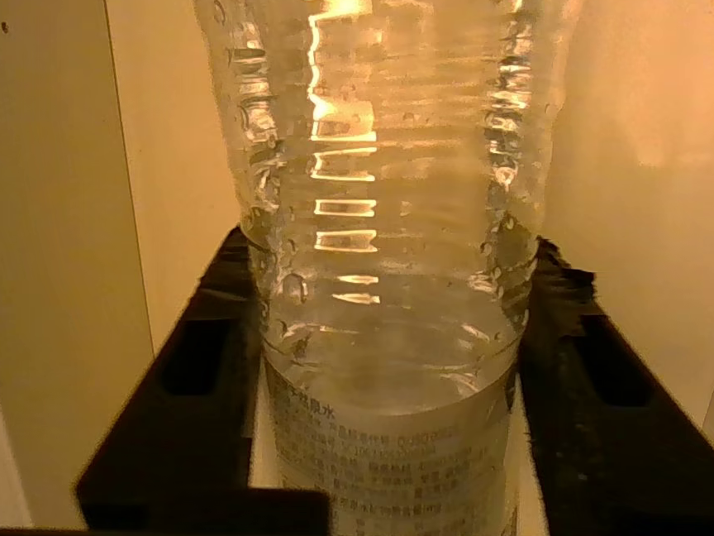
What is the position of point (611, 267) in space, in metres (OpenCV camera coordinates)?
(0.075, 0.000, 0.160)

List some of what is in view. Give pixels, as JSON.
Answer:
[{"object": "bottle", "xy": [383, 170]}]

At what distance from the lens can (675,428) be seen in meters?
0.078

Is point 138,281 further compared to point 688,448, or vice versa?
point 138,281

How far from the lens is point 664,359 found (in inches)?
6.73

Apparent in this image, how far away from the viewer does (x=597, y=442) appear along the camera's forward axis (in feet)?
0.251

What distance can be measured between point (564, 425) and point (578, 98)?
9.3 cm

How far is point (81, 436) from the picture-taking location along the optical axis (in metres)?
0.147

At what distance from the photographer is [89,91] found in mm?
136

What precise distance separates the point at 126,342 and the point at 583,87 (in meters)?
0.152

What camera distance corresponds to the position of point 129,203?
0.159m

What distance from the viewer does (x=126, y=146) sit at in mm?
151

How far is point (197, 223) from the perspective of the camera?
6.71 inches

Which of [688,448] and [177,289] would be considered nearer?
[688,448]

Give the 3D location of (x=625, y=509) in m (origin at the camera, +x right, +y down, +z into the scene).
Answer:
(0.033, 0.030, 0.067)

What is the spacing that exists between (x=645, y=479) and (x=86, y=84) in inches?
5.76
